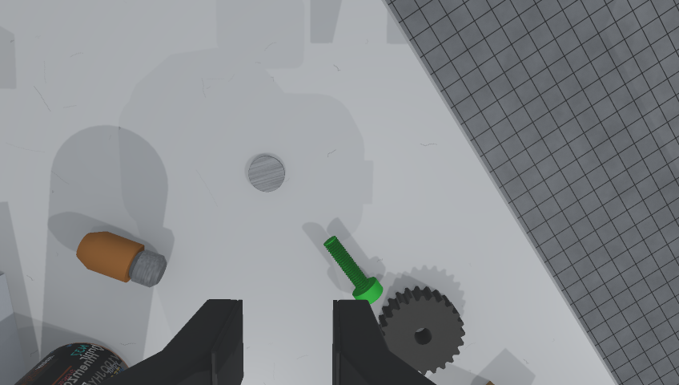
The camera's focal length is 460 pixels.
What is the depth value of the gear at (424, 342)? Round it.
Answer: Somewhere near 0.24 metres.
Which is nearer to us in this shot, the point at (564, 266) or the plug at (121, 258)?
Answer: Going with the plug at (121, 258).
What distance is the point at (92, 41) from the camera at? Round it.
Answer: About 0.22 metres from the camera.
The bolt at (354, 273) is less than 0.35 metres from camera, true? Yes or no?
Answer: Yes.
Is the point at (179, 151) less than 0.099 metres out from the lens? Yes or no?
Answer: No.
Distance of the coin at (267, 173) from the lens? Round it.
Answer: About 0.23 metres.
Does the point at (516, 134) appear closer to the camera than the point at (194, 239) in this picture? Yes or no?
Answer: No.
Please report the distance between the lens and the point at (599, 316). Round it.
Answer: The depth is 1.06 metres.
